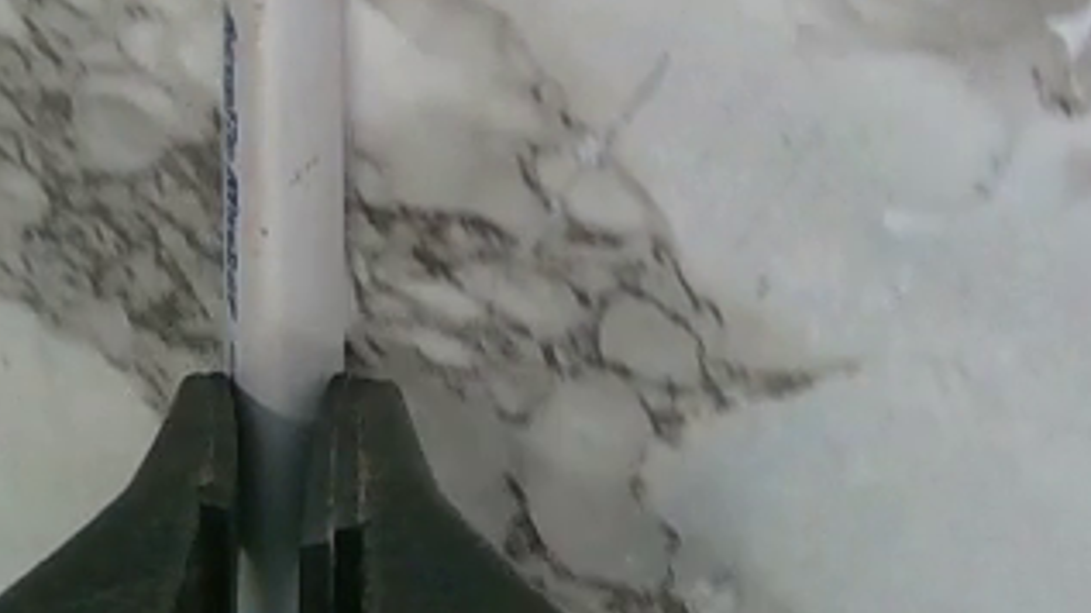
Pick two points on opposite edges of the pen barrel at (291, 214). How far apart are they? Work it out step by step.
Real size ≈ 1.3 cm
Edges: (224, 216), (341, 213)
Size in pixels = √((341 − 224)² + (216 − 213)²) = 117 px
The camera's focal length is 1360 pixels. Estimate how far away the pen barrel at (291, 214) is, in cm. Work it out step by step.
Depth = focal length × real size / size in pixels = 1360 × 1.3 / 117 = 15.1 cm
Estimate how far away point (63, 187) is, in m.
0.153
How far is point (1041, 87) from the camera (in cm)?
14.7
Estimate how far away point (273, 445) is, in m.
0.121
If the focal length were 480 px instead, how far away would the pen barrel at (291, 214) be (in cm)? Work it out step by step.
Depth = focal length × real size / size in pixels = 480 × 1.3 / 117 = 5.3 cm
